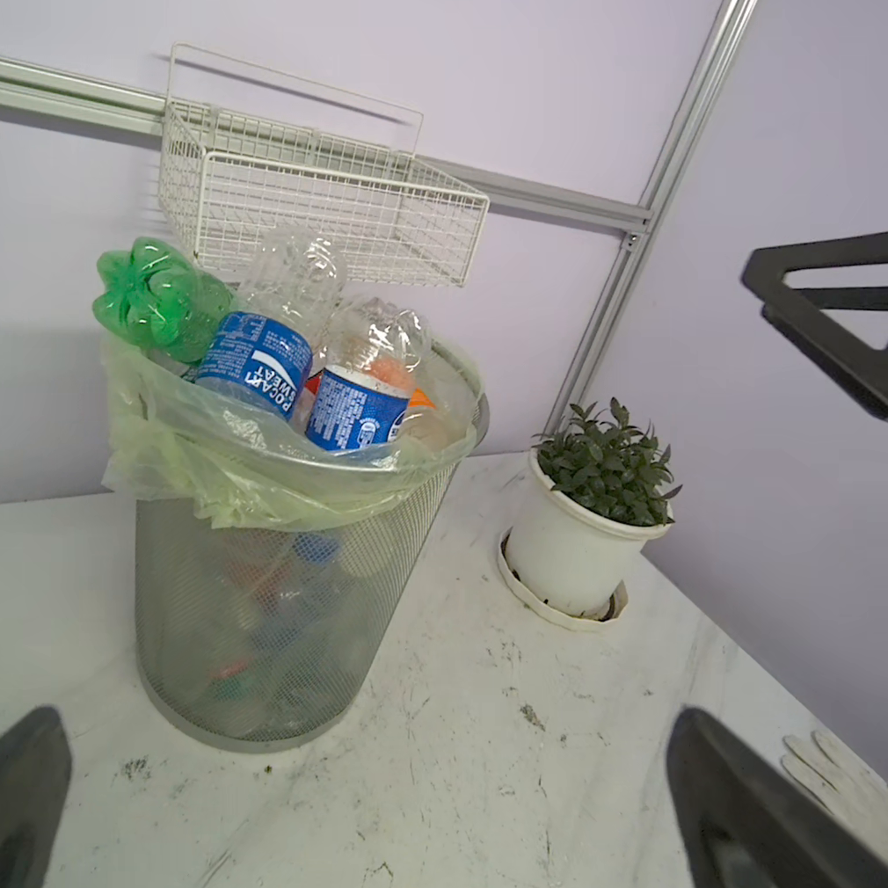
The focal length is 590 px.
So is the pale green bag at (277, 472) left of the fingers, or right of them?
Left
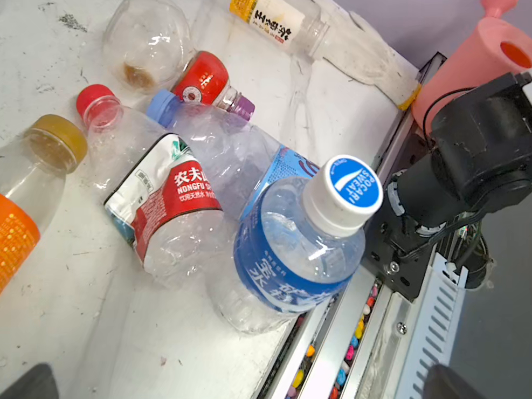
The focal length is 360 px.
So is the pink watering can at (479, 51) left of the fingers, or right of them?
Right
